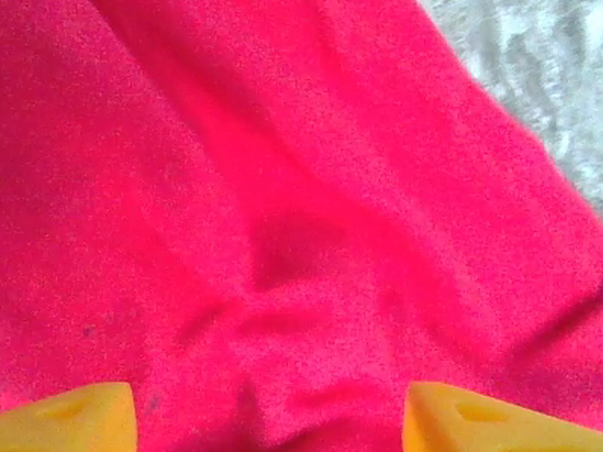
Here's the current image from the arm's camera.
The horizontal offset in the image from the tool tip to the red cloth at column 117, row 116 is 3 cm to the left.
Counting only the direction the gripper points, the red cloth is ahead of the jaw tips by 6 cm.
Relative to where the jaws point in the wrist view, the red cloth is 3 cm up.
